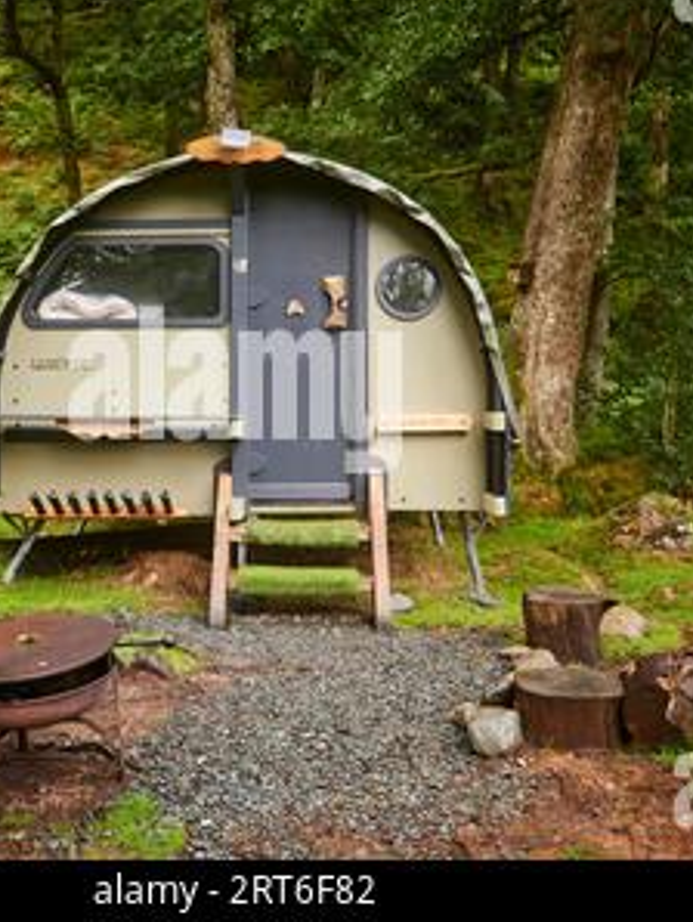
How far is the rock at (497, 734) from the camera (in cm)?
529.3
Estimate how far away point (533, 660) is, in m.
6.20
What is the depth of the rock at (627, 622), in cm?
726.2
